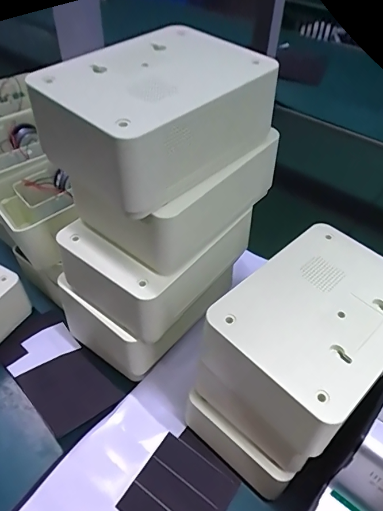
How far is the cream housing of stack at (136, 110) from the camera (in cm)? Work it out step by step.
Opposite edges: (41, 146), (278, 67)
Real size ~ 16.8 cm
Size in pixels = sqrt((278 - 41)**2 + (146 - 67)**2) = 250 px
Focal length ~ 410 px
Distance from the camera = focal length * real size / size in pixels = 410 * 16.8 / 250 = 27.6 cm
